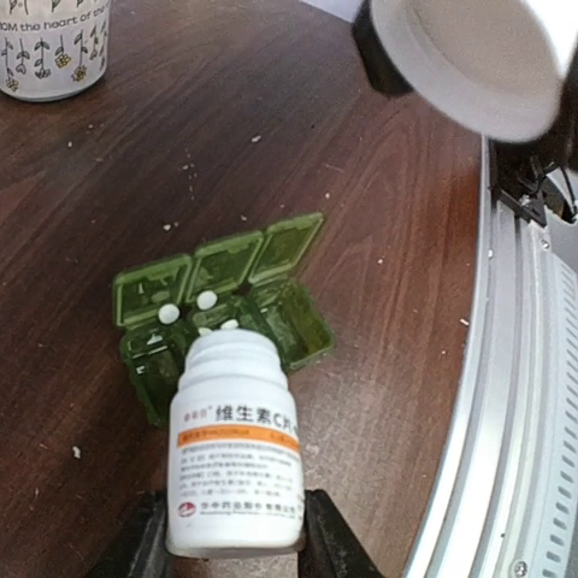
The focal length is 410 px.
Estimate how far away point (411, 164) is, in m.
0.299
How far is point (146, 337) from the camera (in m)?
0.163
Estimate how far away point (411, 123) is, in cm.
33.7
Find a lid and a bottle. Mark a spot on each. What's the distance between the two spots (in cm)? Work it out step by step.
Lid: pixel (288, 240), depth ≈ 15.7 cm
Bottle: pixel (235, 470), depth ≈ 7.7 cm
Offset across the image ≈ 6.2 cm
Depth offset = 15.7 − 7.7 = 8.0 cm
Straight-line distance = √(offset across the image² + depth offset²) = √(6.2² + 8.0²) = 10.1 cm
